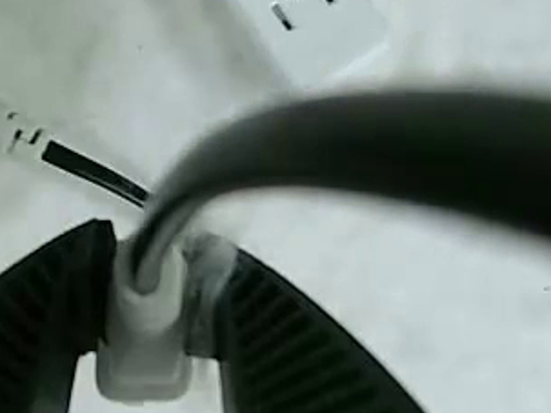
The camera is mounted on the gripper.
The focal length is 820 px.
What's the range from the camera to the white plug seen at [140, 339]? [mm]
Answer:
The white plug seen at [140, 339] appears at a camera distance of 123 millimeters.
distance from camera to the point at [40, 124]? [mm]
Answer:
The camera is separated from the point at [40, 124] by 191 millimeters.
Can you tell how far the point at [108, 191] is from the camera? [mm]
Answer:
The camera sees the point at [108, 191] at a depth of 195 millimeters.
Which is the more distant of the point at [44, 352] and the point at [359, 46]?
Answer:
Seen from the camera, of the point at [44, 352] and the point at [359, 46] the further one is the point at [359, 46].
What distance separates the point at [490, 28] from the camera? [mm]
Answer:
The camera sees the point at [490, 28] at a depth of 221 millimeters.
Give an estimate of the distance between the point at [108, 191] and the white plug seen at [140, 339]. [mm]
Answer:
The estimated distance from the white plug seen at [140, 339] to the point at [108, 191] is 79 millimeters.
The point at [479, 412] is how far from the camera? [mm]
Answer:
The picture puts the point at [479, 412] at a depth of 219 millimeters.
What's the range from the camera to the point at [417, 237]? [mm]
Answer:
The picture puts the point at [417, 237] at a depth of 216 millimeters.
